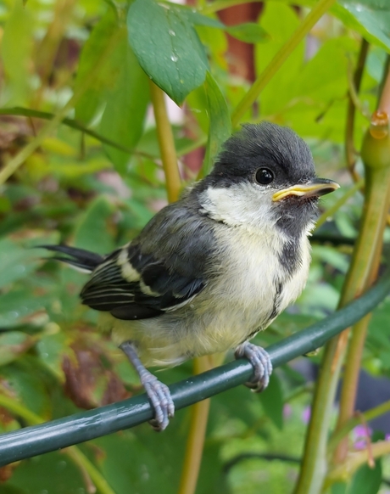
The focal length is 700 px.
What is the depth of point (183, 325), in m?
0.199
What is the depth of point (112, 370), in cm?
21.0
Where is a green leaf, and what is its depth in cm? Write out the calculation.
Location: (125, 105)
Edge pixels: (119, 171), (125, 30)
Apparent size = sqrt((125 - 119)^2 + (171 - 30)^2) = 141 px
True size ≈ 4.3 cm
Depth = focal length * true size / apparent size = 700 * 4.3 / 141 = 21.3 cm
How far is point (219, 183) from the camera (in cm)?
20.6
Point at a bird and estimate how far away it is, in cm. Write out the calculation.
Location: (212, 261)
Edge pixels: (128, 358), (309, 149)
Apparent size = sqrt((309 - 128)^2 + (358 - 149)^2) = 276 px
True size ≈ 7.9 cm
Depth = focal length * true size / apparent size = 700 * 7.9 / 276 = 20.0 cm
